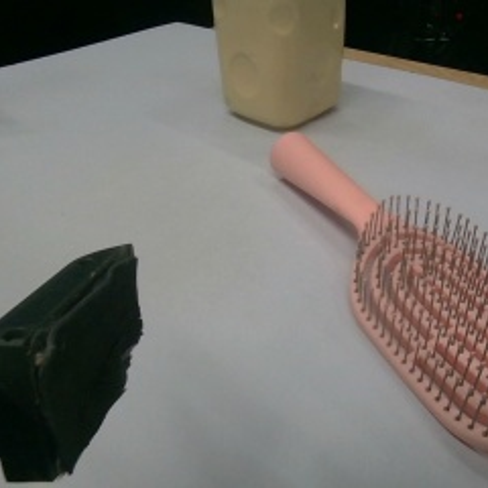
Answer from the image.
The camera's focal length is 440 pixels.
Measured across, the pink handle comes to 0.8 inches.
